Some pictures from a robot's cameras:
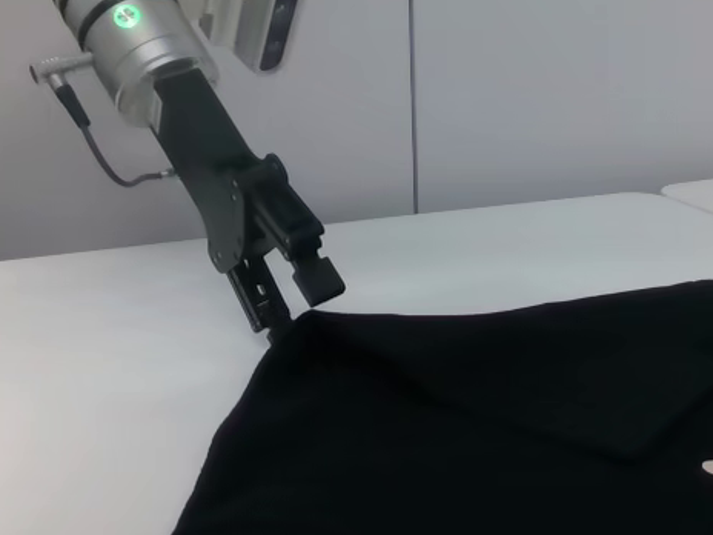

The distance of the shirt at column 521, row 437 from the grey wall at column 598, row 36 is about 53.8 cm.
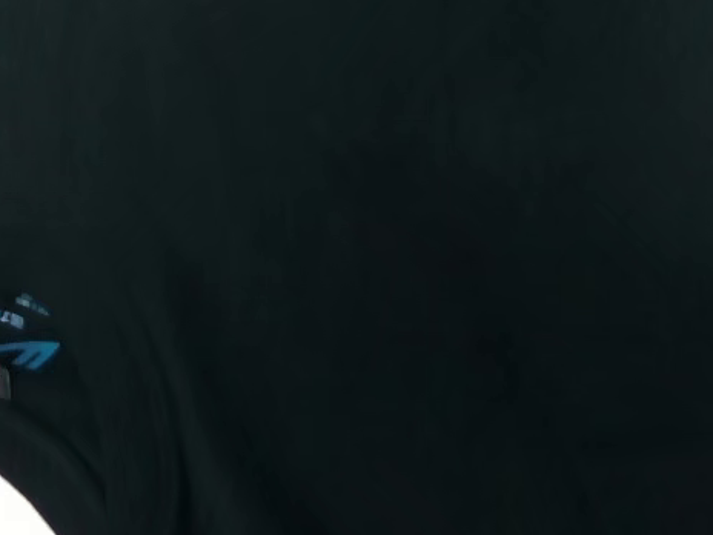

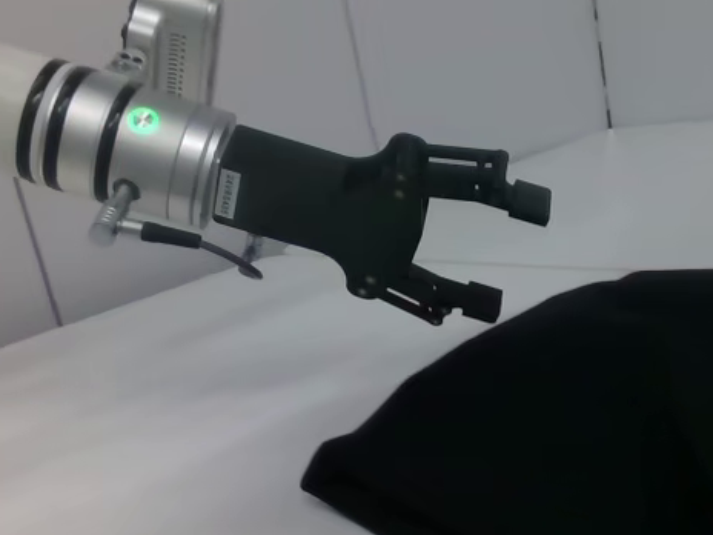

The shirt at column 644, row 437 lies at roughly 37.2 cm from the camera.
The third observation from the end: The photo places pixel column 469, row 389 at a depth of 44.1 cm.
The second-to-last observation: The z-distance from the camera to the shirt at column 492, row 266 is 23.1 cm.
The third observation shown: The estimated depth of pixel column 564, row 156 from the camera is 116.4 cm.
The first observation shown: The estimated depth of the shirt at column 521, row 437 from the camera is 39.7 cm.
